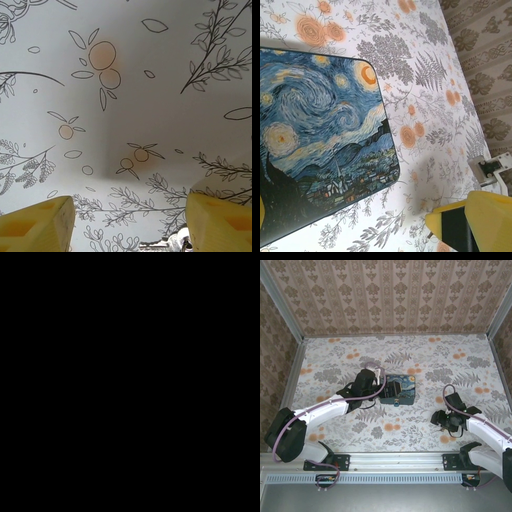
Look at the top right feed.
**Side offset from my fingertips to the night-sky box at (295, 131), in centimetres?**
left by 4.8 cm

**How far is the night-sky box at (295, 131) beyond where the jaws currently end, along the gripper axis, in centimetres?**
6.0 cm

